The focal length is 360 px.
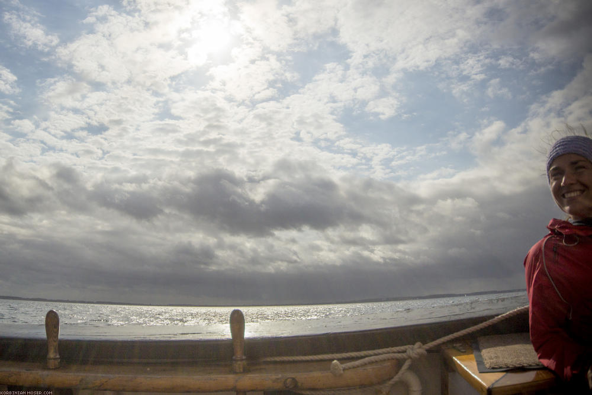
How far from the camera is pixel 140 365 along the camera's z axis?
133 inches

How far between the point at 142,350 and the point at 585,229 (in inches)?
143

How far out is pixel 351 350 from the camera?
330 centimetres

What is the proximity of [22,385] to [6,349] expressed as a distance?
0.75 meters

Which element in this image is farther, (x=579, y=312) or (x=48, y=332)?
(x=48, y=332)

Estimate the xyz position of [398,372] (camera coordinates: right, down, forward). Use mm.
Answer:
(856, 1456, 3035)

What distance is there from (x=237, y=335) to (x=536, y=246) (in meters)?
2.37

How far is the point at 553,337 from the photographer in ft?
6.98

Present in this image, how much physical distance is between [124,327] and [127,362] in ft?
14.2

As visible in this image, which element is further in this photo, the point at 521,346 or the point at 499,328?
the point at 499,328

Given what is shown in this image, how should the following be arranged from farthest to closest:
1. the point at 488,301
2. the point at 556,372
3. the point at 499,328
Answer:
the point at 488,301
the point at 499,328
the point at 556,372

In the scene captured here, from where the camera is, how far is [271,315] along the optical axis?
66625mm

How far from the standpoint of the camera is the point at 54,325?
10.9ft

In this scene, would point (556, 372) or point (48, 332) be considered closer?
point (556, 372)

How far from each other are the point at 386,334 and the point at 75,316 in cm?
6319

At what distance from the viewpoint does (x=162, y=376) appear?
2.92m

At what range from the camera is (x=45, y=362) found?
138 inches

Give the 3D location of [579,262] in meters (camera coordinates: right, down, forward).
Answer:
(1.65, 0.38, 2.12)

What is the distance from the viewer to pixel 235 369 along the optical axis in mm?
3006

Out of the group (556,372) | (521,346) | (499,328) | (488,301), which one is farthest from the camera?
(488,301)

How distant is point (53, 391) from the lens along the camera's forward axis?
317 cm

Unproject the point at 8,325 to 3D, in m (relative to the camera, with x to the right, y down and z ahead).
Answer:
(-4.76, 2.12, 6.03)

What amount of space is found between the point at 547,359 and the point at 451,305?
23.9ft
